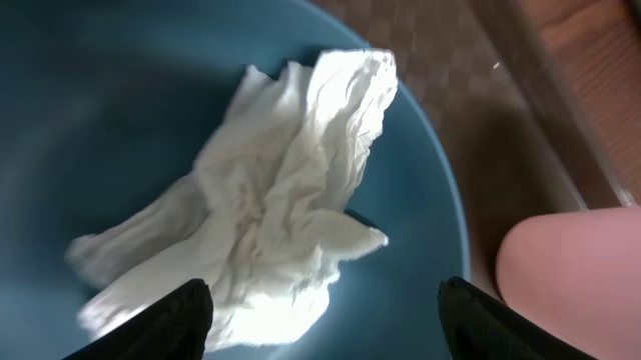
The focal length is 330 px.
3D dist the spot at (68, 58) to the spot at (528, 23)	23.3 centimetres
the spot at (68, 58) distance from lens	11.4 centimetres
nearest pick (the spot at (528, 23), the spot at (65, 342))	the spot at (65, 342)
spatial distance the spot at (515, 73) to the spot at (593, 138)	6.7 centimetres
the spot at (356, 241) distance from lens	12.0 centimetres
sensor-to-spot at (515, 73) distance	18.4 centimetres
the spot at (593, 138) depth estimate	19.6 centimetres
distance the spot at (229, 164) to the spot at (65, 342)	9.8 centimetres
